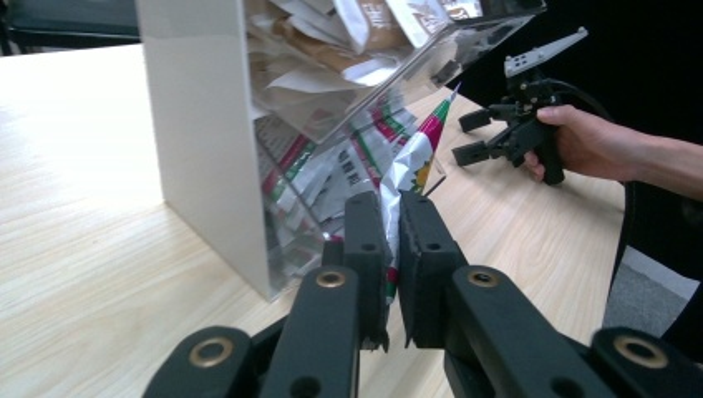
In this image, the depth of the box @ (x=206, y=131) is roughly 20.0 centimetres.
The estimated depth of the surface at (x=408, y=223) from the camera is 9.2 centimetres.
The distance from the camera to the packet @ (x=412, y=163) is 11.8 centimetres.
